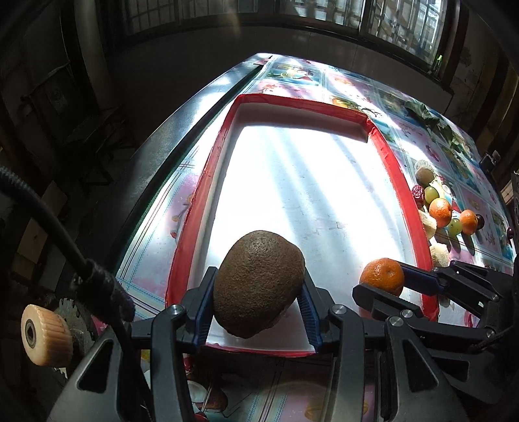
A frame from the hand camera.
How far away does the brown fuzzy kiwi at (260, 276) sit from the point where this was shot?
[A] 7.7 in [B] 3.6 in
B
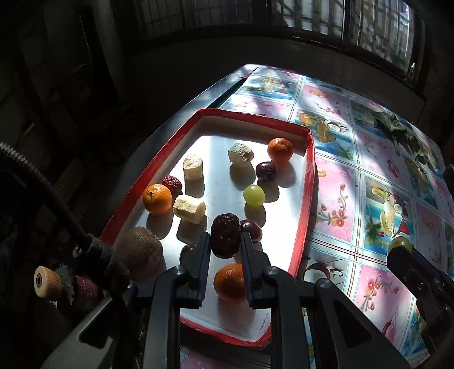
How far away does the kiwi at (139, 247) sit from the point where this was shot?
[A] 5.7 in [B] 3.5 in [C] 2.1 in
A
